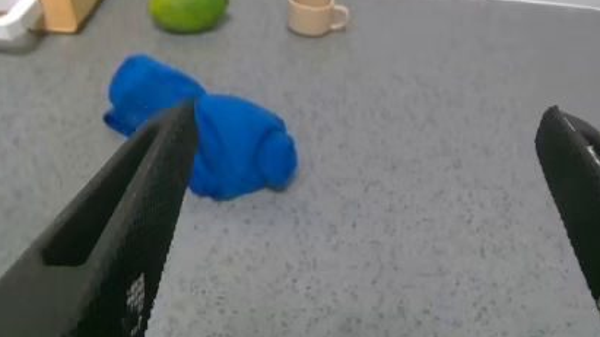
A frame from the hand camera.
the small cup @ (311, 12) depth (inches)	20.9
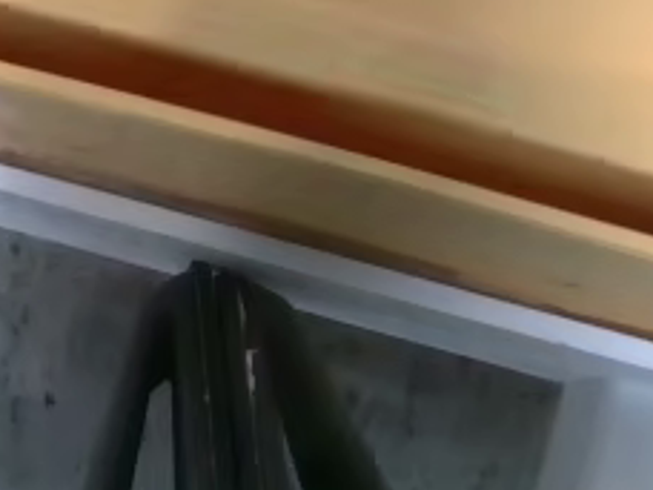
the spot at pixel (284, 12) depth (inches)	3.5
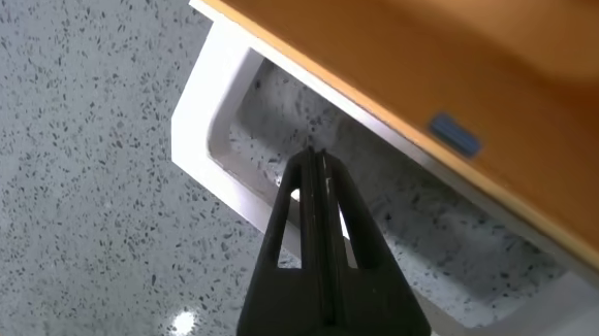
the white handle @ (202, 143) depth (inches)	5.1
